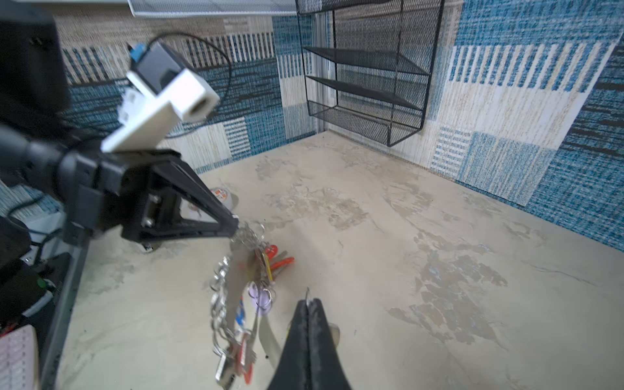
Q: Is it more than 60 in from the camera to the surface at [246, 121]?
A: no
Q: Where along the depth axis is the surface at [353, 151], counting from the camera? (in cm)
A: ~67.2 cm
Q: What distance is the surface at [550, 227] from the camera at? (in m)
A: ~0.372 m
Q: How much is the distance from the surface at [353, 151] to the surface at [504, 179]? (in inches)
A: ~14.1 in
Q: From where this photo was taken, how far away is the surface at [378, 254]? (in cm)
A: ~35.6 cm
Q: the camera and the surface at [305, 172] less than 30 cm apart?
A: no
